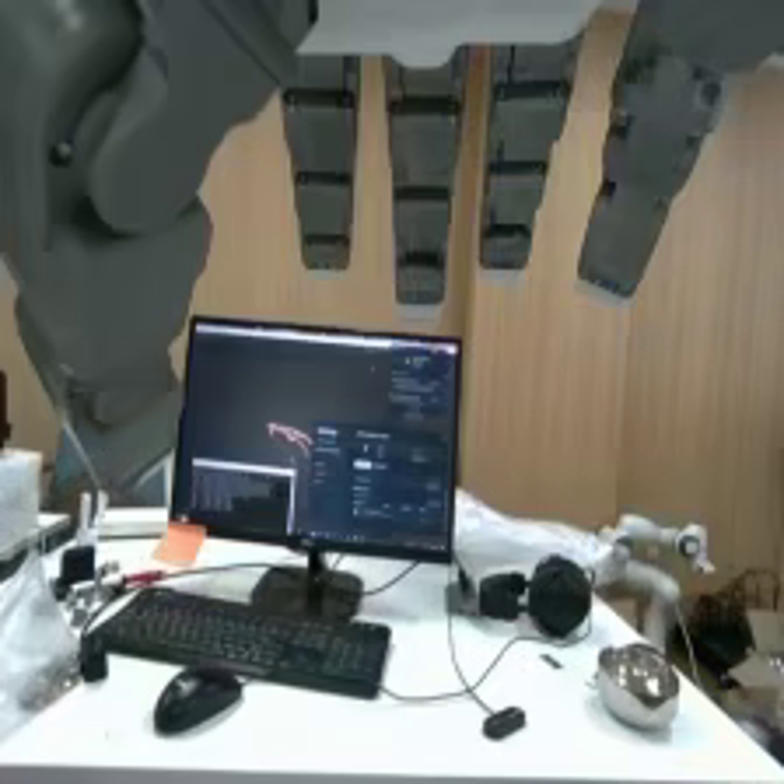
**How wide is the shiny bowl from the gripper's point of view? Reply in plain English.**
Measured across, the shiny bowl comes to 9.6 centimetres.

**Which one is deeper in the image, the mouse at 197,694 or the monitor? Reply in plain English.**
Looking at the monitor and the mouse at 197,694, the one further back is the monitor.

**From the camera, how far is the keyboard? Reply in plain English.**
The keyboard sits 73.2 centimetres from the camera.

